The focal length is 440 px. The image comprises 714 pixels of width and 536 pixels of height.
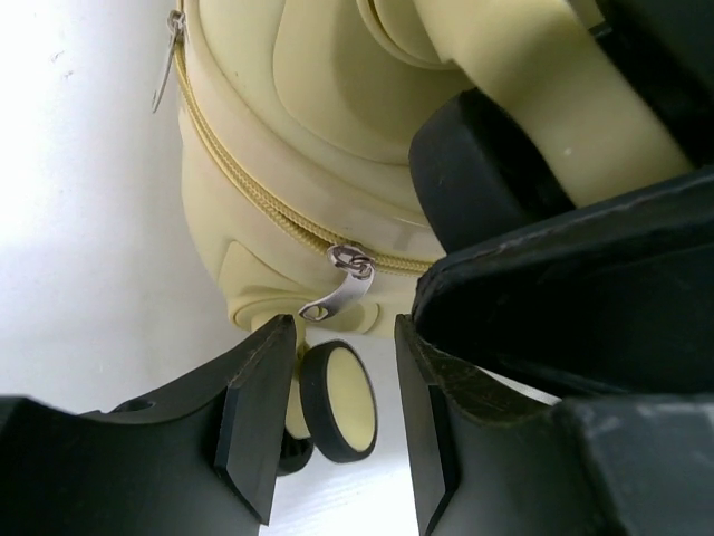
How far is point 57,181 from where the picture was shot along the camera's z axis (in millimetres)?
233

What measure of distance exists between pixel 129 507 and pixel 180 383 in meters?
0.039

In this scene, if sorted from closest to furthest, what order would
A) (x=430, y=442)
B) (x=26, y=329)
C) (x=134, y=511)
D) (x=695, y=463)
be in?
(x=695, y=463) → (x=134, y=511) → (x=430, y=442) → (x=26, y=329)

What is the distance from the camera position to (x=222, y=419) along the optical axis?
7.2 centimetres

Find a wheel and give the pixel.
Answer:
[340,402]

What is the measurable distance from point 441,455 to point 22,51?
1.104 feet

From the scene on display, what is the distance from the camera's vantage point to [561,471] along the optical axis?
0.032 metres

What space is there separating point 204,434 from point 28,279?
195 mm

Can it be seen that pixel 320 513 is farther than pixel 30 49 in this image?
No

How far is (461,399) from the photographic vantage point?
75 millimetres

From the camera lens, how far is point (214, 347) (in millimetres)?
222

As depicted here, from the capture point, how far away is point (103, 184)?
0.798 feet

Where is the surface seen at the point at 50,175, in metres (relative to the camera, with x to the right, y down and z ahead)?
(-0.165, -0.054, 0.233)

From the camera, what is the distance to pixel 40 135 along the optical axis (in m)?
0.241

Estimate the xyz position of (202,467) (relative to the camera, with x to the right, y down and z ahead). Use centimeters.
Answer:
(-2.2, 2.8, 6.3)

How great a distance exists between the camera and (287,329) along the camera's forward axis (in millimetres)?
131

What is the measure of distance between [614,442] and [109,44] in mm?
365

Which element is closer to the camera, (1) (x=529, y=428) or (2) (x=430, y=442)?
(1) (x=529, y=428)
